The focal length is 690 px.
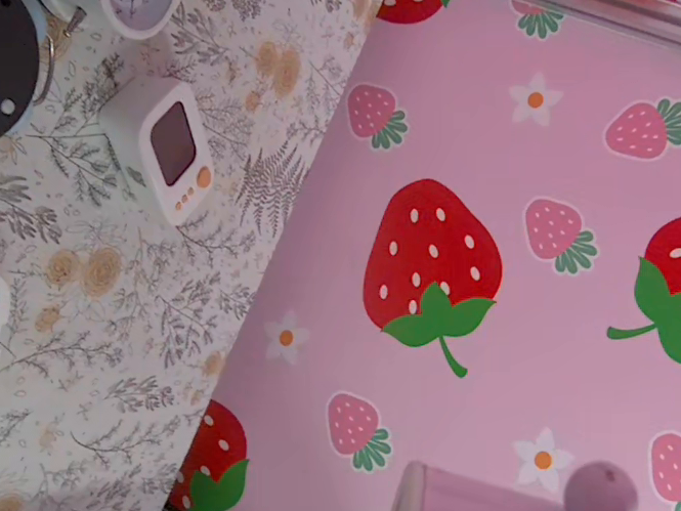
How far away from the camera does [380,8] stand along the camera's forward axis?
836mm

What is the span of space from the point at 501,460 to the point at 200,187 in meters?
0.411

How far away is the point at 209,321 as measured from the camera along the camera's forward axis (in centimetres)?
73.6

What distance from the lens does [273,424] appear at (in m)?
0.822

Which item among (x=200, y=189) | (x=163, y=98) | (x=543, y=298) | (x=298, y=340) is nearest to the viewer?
(x=163, y=98)

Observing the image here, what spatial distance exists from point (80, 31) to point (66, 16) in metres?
0.031

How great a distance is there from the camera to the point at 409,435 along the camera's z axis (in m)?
0.764

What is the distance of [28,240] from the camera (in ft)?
1.674

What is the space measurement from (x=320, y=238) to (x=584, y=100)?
13.58 inches

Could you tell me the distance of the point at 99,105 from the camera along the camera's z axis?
1.728 feet

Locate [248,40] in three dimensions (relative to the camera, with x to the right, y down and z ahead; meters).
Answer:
(-0.076, -0.173, 0.641)

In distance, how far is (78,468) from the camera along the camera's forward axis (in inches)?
24.91

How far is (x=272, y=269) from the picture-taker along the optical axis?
862 millimetres

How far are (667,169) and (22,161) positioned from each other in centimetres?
61.4

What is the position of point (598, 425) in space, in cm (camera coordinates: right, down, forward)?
(27.8, 17.3, 69.3)

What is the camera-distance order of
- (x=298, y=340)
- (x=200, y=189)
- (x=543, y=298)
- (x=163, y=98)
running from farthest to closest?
(x=298, y=340) > (x=543, y=298) > (x=200, y=189) > (x=163, y=98)

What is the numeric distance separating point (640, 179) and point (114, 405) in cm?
58.2

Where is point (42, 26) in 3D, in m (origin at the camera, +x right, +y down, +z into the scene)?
(-0.176, -0.127, 0.462)

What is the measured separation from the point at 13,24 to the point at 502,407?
0.554 meters

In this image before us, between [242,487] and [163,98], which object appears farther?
[242,487]

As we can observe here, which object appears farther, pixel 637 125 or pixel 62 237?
pixel 637 125

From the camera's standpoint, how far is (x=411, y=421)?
76.6 cm
